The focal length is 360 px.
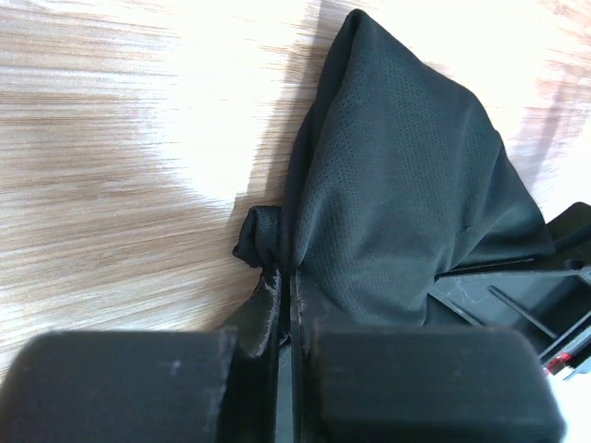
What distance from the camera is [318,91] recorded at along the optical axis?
0.416 feet

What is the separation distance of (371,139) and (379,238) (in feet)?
0.143

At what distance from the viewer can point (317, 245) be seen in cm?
13.8

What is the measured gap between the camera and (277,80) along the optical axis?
0.118m

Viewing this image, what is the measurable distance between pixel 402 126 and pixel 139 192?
101 millimetres

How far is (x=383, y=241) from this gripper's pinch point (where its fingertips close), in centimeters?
4.4

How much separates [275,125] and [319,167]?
0.068 feet

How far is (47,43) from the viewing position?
80 millimetres

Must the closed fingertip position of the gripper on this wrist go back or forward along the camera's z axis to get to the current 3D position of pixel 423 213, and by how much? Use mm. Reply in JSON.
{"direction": "forward", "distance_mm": 20}

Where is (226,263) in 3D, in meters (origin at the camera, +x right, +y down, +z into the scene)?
(-0.026, 0.015, 0.136)

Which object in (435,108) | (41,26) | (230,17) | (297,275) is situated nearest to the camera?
(41,26)

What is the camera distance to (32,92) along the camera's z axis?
8.2cm

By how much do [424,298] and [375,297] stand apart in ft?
0.146

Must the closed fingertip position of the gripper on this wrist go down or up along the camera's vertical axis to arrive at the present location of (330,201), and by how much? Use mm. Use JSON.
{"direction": "up", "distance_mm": 26}

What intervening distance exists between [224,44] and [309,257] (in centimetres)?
7.7

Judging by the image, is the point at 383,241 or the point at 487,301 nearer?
the point at 383,241

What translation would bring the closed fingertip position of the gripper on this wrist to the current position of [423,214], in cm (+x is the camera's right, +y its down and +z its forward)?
(6.3, -2.2, 2.0)

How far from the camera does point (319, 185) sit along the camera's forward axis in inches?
5.09

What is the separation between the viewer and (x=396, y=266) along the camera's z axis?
0.552 feet

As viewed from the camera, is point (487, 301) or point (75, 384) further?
point (487, 301)

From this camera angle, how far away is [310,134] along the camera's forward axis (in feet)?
0.432

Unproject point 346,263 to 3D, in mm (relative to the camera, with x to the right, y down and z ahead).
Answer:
(20, 16, 144)

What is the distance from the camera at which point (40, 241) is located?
9.6 cm

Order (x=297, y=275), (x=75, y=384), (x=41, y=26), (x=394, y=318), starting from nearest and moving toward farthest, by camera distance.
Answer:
(x=75, y=384) → (x=41, y=26) → (x=297, y=275) → (x=394, y=318)

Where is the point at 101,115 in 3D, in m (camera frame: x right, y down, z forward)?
(-0.050, -0.028, 0.092)

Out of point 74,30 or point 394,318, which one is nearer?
point 74,30
